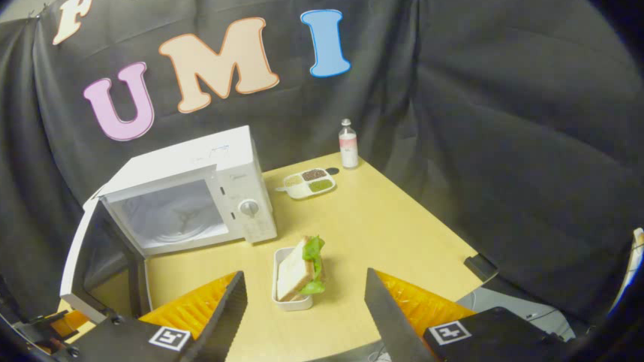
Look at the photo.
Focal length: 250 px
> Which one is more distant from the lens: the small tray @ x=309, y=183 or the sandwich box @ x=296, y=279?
The small tray is farther.
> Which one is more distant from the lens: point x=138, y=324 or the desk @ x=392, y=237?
The desk @ x=392, y=237 is farther.
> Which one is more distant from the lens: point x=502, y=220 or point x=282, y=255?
Point x=502, y=220 is farther.
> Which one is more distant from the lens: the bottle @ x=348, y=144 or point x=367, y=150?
Point x=367, y=150 is farther.
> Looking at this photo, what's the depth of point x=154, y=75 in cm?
The depth is 56.0cm.
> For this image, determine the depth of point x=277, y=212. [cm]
Roughly 68.2cm from the viewpoint.
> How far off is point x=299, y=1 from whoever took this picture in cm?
Maybe 59.6cm.
